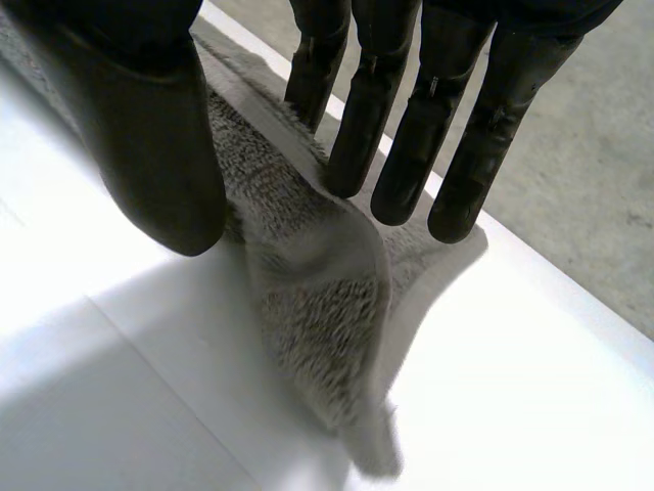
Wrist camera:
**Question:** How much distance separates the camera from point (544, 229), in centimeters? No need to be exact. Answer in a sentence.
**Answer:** The camera is 55cm from point (544, 229).

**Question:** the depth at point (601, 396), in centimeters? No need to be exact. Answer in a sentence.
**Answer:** The camera is 36cm from point (601, 396).

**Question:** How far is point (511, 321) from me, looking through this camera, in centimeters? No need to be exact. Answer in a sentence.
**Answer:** I'd estimate 37cm.

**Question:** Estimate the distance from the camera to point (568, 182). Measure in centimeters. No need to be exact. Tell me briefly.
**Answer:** Depth: 53cm.

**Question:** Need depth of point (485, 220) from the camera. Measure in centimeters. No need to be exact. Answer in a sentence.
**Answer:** I'd say 56cm.

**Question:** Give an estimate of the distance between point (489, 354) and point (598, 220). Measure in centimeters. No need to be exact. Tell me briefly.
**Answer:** 32cm

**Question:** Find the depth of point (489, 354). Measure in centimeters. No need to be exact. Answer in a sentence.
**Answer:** Its depth is about 33cm.

